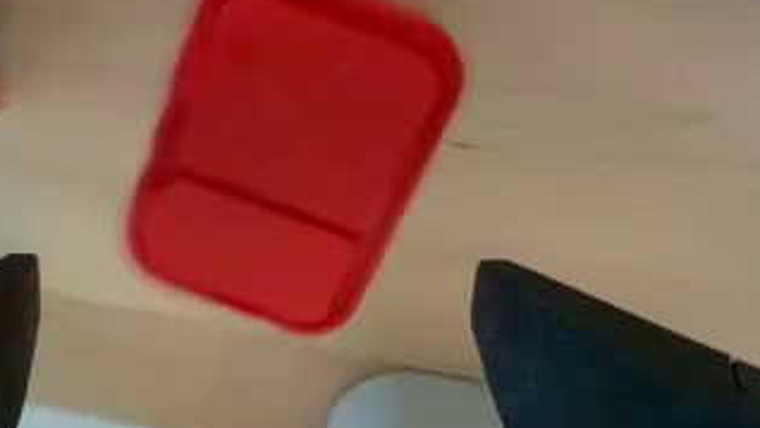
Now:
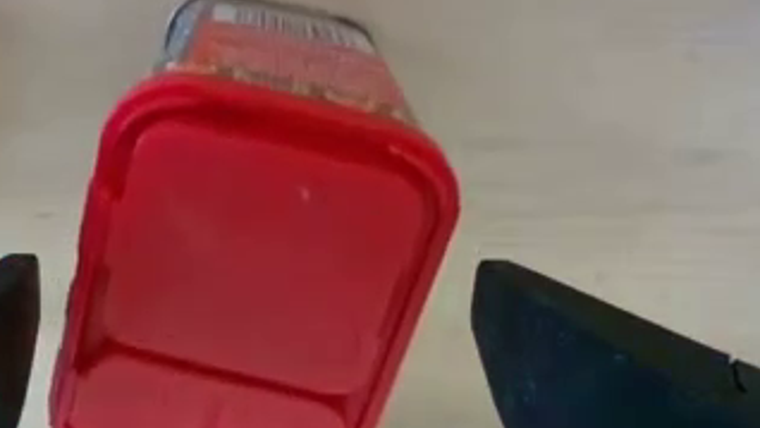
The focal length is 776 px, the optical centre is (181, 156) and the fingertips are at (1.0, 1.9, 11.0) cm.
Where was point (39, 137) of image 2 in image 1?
[122, 36]
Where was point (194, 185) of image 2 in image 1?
[265, 46]
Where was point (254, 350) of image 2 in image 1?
[293, 184]
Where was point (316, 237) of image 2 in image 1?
[353, 100]
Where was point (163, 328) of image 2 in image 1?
[227, 160]
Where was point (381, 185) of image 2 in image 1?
[408, 63]
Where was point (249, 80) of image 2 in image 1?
out of view
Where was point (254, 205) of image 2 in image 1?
[309, 67]
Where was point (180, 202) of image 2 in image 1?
[252, 59]
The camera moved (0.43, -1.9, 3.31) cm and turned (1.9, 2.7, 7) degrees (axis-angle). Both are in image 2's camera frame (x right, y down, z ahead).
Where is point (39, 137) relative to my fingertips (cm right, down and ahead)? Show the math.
Same point in image 1: (122, 36)
Lens distortion: small
Without the rotation = (122, 36) rotated by (-1.9, -2.7, -7) degrees = (73, 72)
Parallax in y = 72 - 137 = -65 px
Pixels from centre = 72 - 156 = -84 px
Depth = (focal length × move down - pixels from centre × move ahead) / parallax = (776 × (-1.9) - (-84) × 3.31) / (-65) = (-1474.4 - (-278.04)) / (-65) = -1196.36 / (-65) = 18.4 cm
Right of the camera = (x - centre x) × depth / focal length = (39 - 181) × 18.4 / 776 = -3.4 cm
Down from the camera = (y - centre y) × depth / focal length = (137 - 156) × 18.4 / 776 = -0.5 cm
From the fingertips = (right, down, depth) - fingertips = (-3.4, -0.5, 18.4) - (1.0, 1.9, 11.0) = (-4.4, -2.4, 7.4) cm
Between the fingers? no
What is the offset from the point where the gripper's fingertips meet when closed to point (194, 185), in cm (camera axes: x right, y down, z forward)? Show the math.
Same point in image 1: (265, 46)
Lens distortion: small
Without the rotation = (265, 46) rotated by (-1.9, -2.7, -7) degrees = (216, 65)
Parallax in y = 65 - 185 = -120 px
Pixels from centre = 65 - 156 = -91 px
Depth = (focal length × move down - pixels from centre × move ahead) / parallax = (776 × (-1.9) - (-91) × 3.31) / (-120) = (-1474.4 - (-301.21)) / (-120) = -1173.19 / (-120) = 9.8 cm
Right of the camera = (x - centre x) × depth / focal length = (194 - 181) × 9.8 / 776 = 0.2 cm
Down from the camera = (y - centre y) × depth / focal length = (185 - 156) × 9.8 / 776 = 0.4 cm
From the fingertips = (right, down, depth) - fingertips = (0.2, 0.4, 9.8) - (1.0, 1.9, 11.0) = (-0.8, -1.5, -1.2) cm
Between the fingers? no
